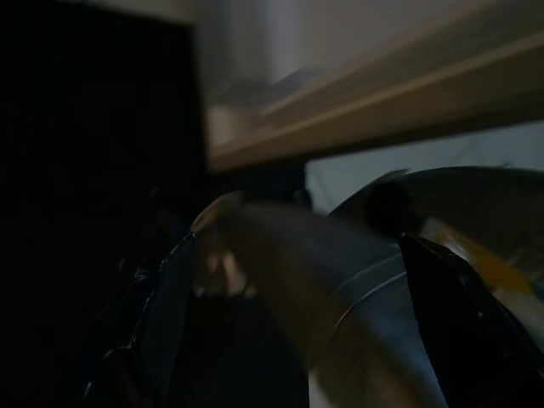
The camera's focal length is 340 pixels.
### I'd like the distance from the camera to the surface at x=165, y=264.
Approximately 84 mm

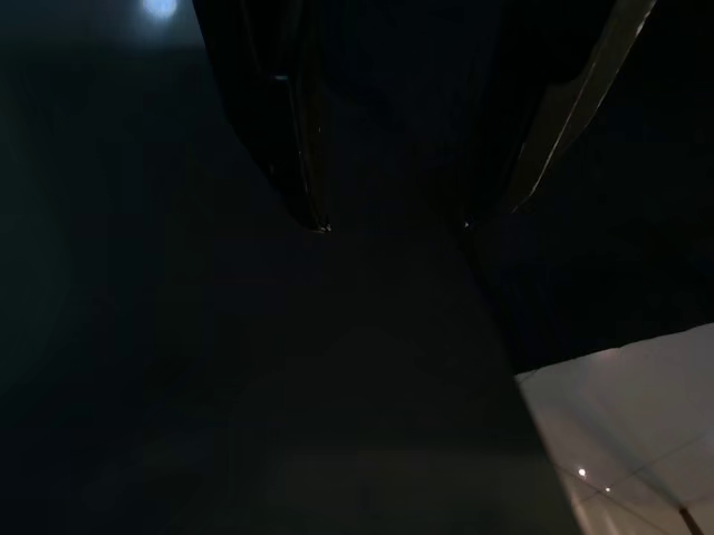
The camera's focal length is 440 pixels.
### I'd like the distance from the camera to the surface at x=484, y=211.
Approximately 96 mm

